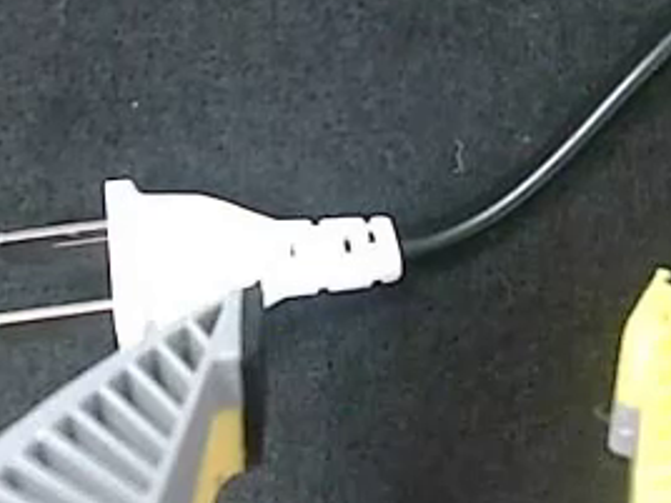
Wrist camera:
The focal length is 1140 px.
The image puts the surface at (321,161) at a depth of 16 centimetres.
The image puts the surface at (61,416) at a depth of 10 centimetres.
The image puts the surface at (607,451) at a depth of 16 centimetres.
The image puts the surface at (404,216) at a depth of 16 centimetres.
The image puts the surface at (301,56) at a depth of 16 centimetres.
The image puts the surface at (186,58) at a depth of 16 centimetres.
